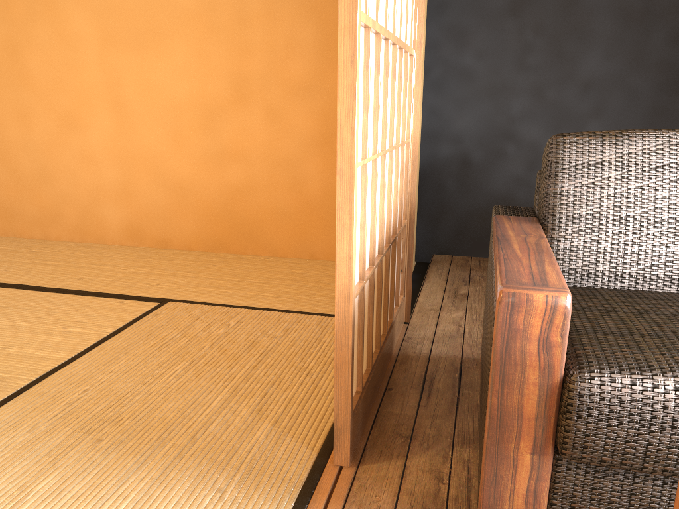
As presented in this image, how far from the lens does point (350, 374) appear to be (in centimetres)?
132

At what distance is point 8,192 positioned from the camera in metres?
3.57

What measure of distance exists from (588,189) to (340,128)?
732 mm

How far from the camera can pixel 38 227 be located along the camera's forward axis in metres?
3.58

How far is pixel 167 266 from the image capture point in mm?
3060

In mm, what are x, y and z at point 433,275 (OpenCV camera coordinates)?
(470, 46, 2946)

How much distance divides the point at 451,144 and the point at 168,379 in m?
2.04

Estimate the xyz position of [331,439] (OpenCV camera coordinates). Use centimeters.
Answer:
(-2, 44, 151)

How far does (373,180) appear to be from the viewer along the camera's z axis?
58.7 inches

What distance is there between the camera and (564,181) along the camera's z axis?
1.54 meters

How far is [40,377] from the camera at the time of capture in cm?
182

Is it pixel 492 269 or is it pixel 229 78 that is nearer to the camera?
pixel 492 269

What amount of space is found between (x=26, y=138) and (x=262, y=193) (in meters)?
1.48

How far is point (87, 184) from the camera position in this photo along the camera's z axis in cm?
342

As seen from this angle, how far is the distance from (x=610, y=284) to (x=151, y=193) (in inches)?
102

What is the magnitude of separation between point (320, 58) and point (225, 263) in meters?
1.15

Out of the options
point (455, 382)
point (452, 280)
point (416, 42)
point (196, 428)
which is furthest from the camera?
point (452, 280)

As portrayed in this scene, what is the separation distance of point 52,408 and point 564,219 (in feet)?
4.86

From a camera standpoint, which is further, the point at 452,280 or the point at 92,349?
the point at 452,280

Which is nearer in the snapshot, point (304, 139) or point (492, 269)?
point (492, 269)

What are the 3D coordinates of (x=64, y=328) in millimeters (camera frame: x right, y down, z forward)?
(-1032, 233, 2207)

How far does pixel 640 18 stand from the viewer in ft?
9.25

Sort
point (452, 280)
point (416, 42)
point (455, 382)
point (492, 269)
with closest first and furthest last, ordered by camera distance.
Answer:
point (492, 269) → point (455, 382) → point (416, 42) → point (452, 280)
